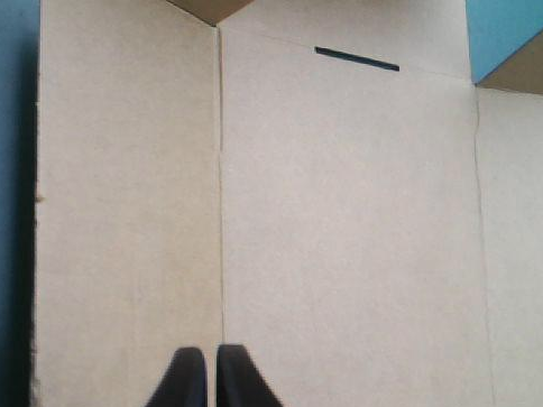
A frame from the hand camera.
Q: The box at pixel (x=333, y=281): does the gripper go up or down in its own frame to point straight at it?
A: Down
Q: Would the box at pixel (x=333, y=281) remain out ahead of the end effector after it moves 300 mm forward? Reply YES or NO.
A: NO
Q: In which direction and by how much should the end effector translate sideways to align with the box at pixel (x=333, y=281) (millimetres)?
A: Right: 67 mm
